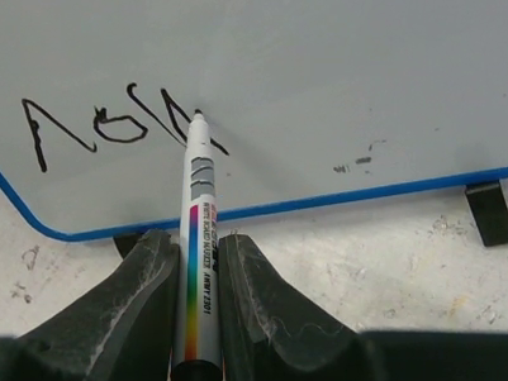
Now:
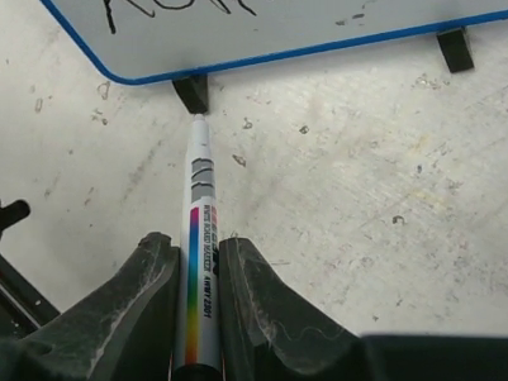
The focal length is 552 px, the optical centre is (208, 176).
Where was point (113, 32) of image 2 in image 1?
[43, 170]
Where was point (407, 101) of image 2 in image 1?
[428, 254]
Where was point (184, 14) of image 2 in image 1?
[134, 149]
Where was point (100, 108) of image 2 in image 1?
[23, 281]
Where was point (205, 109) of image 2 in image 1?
hidden
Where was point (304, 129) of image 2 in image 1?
hidden
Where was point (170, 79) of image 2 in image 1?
[116, 235]
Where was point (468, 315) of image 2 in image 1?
out of view
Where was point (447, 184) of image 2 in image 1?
hidden
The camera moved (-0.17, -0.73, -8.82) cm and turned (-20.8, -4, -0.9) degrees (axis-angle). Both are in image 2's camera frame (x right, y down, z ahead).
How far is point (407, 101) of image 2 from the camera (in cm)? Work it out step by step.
Match in image 1: (428, 254)
Lens distortion: small
Without the rotation = (428, 254) rotated by (20.8, 4, 0.9) degrees = (478, 54)
Disparity in x = 478 - 407 = 71 px
Pixels from centre = 478 - 208 = 270 px
Depth = (focal length * move right - pixels from centre * move ahead) / disparity = (552 * (-0.17) - 270 * (-8.82)) / 71 = (-93.84 - (-2381.4)) / 71 = 2287.56 / 71 = 32.2 cm
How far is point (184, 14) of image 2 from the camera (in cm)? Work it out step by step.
Match in image 1: (134, 149)
Lens distortion: small
Without the rotation = (134, 149) rotated by (20.8, 4, 0.9) degrees = (171, -65)
Disparity in y = -65 - 14 = -79 px
Pixels from centre = -65 - 176 = -241 px
Depth = (focal length * move down - pixels from centre * move ahead) / disparity = (552 * (-0.73) - (-241) * (-8.82)) / (-79) = (-402.96 - 2125.62) / (-79) = -2528.58 / (-79) = 32.0 cm
